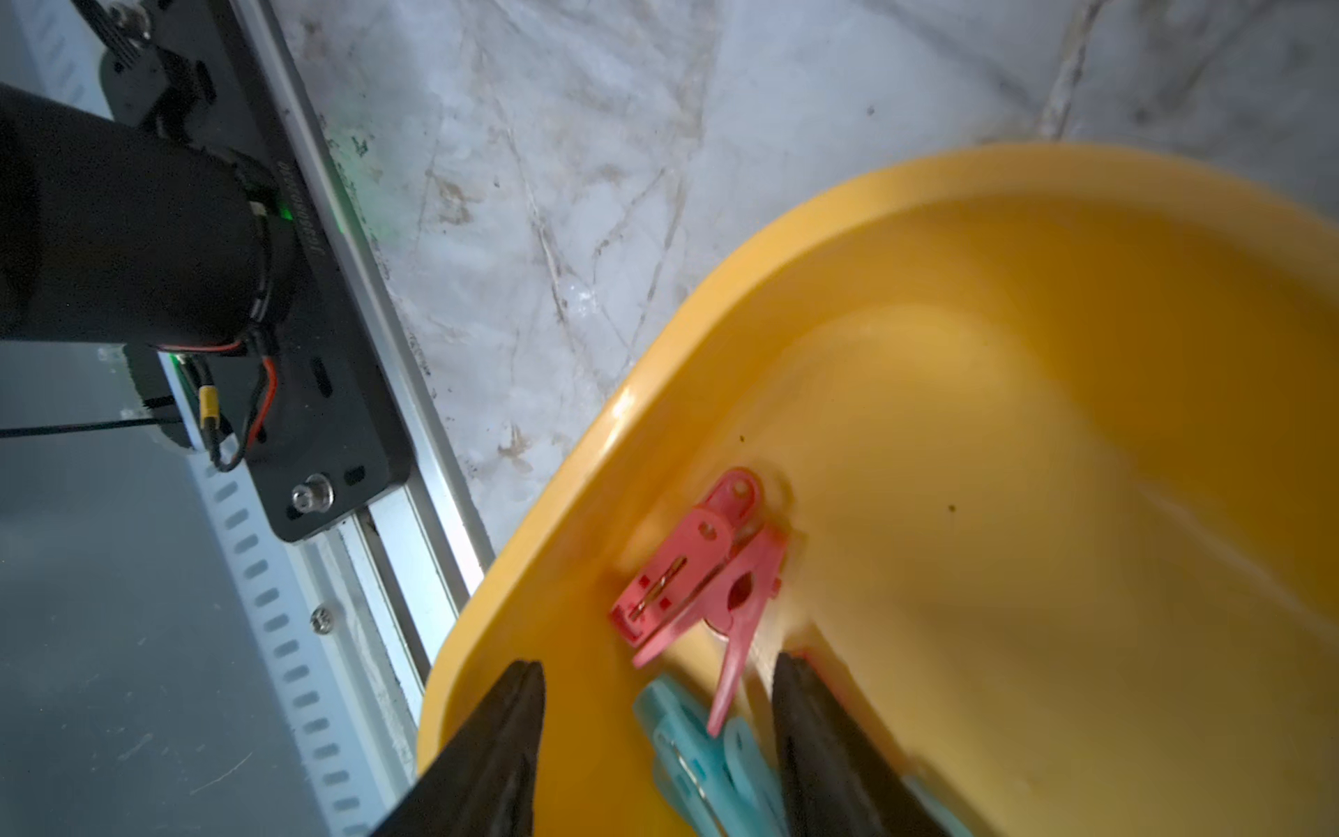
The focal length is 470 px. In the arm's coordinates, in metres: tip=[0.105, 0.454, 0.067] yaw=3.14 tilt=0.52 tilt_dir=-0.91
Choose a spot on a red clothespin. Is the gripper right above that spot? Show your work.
Red clothespin: at (694, 550)
Spot straight below the gripper: (702, 615)
Offset right in the image ≈ -0.003 m
Offset up in the image ≈ 0.016 m
Image right, in the arm's axes = (cos(yaw), sin(yaw)) = (cos(3.14), sin(3.14)) = (-1.000, 0.002)
Image up, in the arm's axes = (-sin(yaw), cos(yaw)) = (-0.002, -1.000)
Move = offset right * image right + offset up * image up = -0.003 * (-1.000, 0.002) + 0.016 * (-0.002, -1.000) = (0.003, -0.016) m
New position = tip + move = (0.105, 0.454) + (0.003, -0.016) = (0.108, 0.438) m
Length of the move = sqrt(0.003^2 + (-0.016)^2) = 0.016 m
Lined up (within 0.02 m)? 0.016 < 0.02, so yes
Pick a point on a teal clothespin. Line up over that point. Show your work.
Teal clothespin: at (718, 782)
Spot straight below the gripper: (702, 615)
Offset right in the image ≈ 0.005 m
Offset up in the image ≈ -0.041 m
Image right, in the arm's axes = (cos(yaw), sin(yaw)) = (cos(3.14), sin(3.14)) = (-1.000, 0.002)
Image up, in the arm's axes = (-sin(yaw), cos(yaw)) = (-0.002, -1.000)
Move = offset right * image right + offset up * image up = 0.005 * (-1.000, 0.002) + (-0.041) * (-0.002, -1.000) = (-0.005, 0.041) m
New position = tip + move = (0.105, 0.454) + (-0.005, 0.041) = (0.100, 0.495) m
Length of the move = sqrt((-0.005)^2 + 0.041^2) = 0.041 m
Lined up before moving (within 0.02 m)? 0.041 >= 0.02, so no
